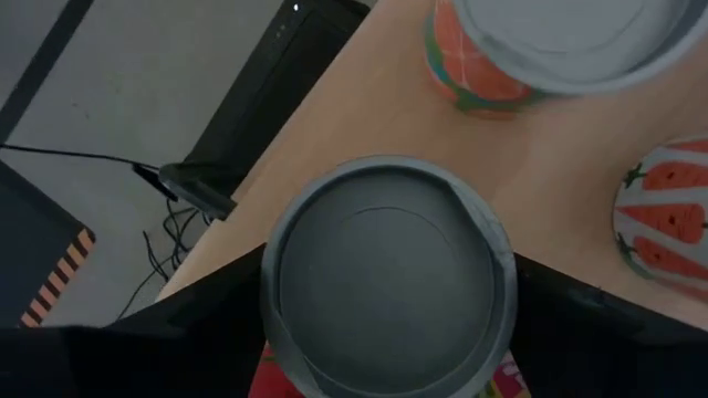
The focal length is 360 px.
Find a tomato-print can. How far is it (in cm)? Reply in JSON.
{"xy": [669, 221], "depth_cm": 11.4}
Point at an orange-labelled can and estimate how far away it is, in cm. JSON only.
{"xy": [486, 76], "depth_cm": 9.7}
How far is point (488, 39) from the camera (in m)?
0.085
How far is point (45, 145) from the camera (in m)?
1.100
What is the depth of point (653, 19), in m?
0.081
